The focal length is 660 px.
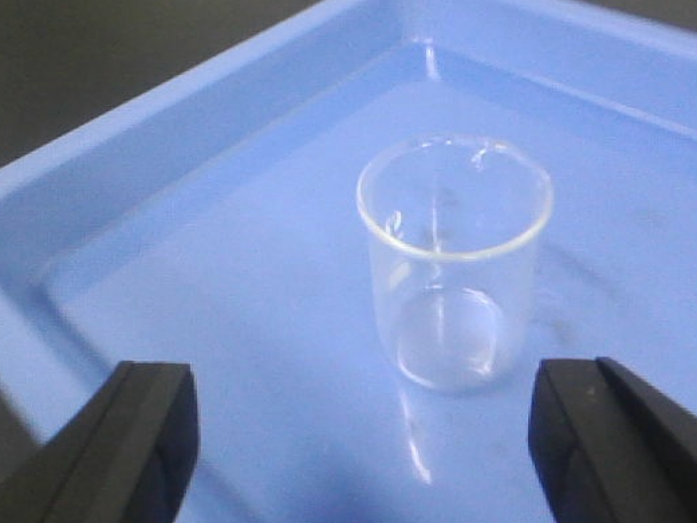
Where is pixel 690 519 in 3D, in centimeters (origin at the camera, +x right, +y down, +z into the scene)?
(3.9, 3.0, 7.7)

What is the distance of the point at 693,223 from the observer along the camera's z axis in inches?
9.33

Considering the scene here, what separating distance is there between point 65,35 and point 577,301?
315mm

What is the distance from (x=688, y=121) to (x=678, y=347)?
100 mm

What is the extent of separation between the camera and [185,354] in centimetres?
21.1

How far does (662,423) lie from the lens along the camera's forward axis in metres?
0.086

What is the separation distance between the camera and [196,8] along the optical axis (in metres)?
0.389

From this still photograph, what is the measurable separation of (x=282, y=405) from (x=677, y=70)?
19.4 cm

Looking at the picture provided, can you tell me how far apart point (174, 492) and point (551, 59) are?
243 millimetres

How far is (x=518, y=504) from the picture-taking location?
0.566 ft

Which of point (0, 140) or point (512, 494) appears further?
point (0, 140)

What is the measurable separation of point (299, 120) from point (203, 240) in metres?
0.076

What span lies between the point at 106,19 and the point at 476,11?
8.66 inches

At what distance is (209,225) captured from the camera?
25.1 centimetres

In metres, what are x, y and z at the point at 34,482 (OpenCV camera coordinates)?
(-0.037, 0.026, 0.082)

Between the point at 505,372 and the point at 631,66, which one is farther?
the point at 631,66

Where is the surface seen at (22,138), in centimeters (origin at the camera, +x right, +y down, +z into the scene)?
(-14.7, -5.6, 30.2)

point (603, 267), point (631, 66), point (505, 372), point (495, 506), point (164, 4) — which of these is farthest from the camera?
point (164, 4)

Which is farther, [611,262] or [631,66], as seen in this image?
[631,66]

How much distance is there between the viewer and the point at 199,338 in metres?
0.215

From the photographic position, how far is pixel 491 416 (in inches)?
7.49

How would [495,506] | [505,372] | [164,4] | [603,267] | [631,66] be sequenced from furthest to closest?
[164,4] > [631,66] > [603,267] > [505,372] > [495,506]

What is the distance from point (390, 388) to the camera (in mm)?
199
